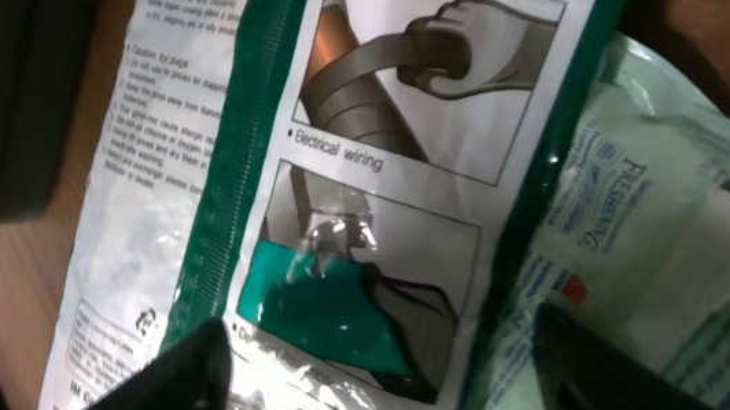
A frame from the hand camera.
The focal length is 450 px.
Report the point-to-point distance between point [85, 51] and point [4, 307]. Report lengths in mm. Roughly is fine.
Close to 234 millimeters.

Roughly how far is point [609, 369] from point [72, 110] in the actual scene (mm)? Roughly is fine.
~308 millimeters

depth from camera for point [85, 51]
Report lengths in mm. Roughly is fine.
The depth is 258 millimeters.

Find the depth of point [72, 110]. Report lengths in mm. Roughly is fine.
It's about 271 millimeters away.

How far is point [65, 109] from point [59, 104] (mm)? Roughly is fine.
Straight line: 5 millimeters.

